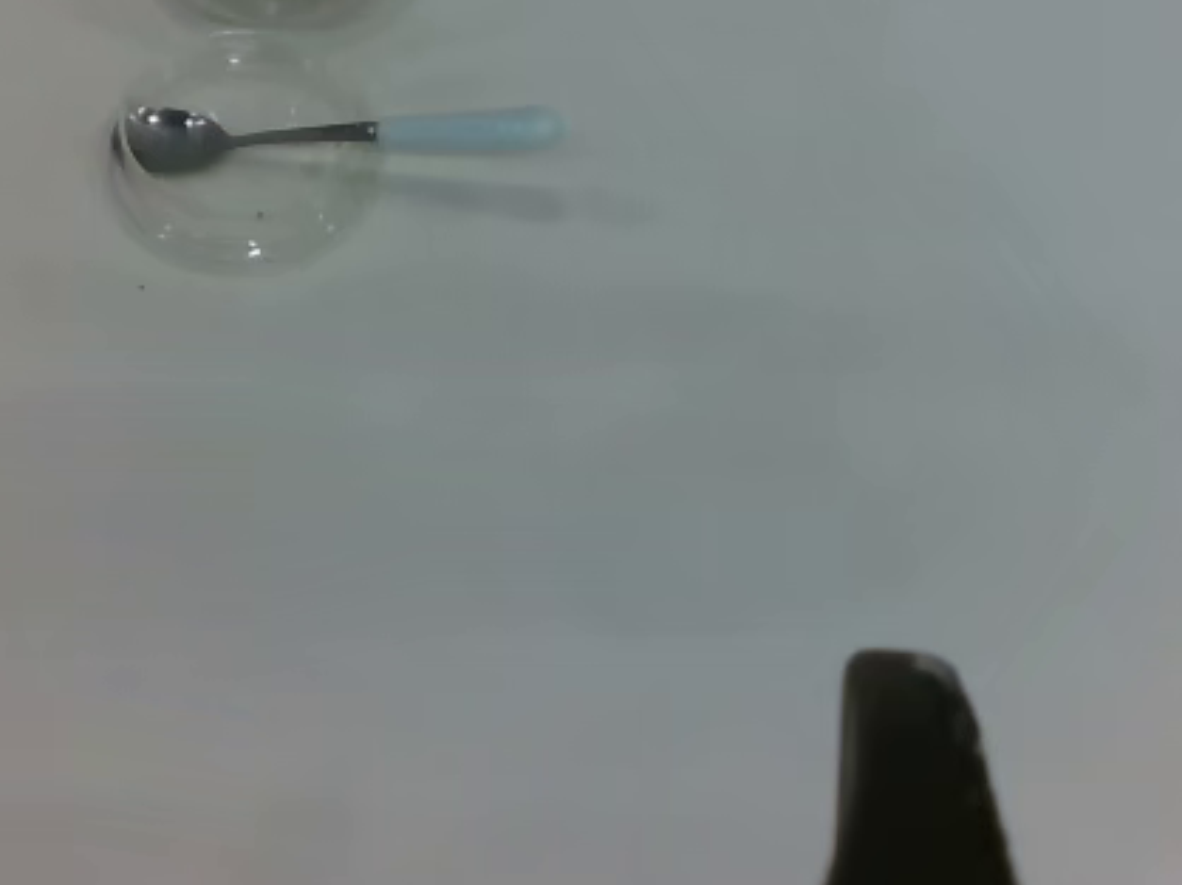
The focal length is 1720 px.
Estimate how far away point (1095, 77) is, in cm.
59.9
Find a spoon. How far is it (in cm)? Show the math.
Pixel: (168, 137)
Opposite edges: (125, 139), (555, 142)
Span in pixels = sqrt((555 - 125)**2 + (142 - 139)**2) = 430 px
Physical span ~ 13.7 cm
Depth = focal length * physical span / span in pixels = 1720 * 13.7 / 430 = 54.8 cm
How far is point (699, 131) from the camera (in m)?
0.572
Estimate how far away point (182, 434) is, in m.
0.500
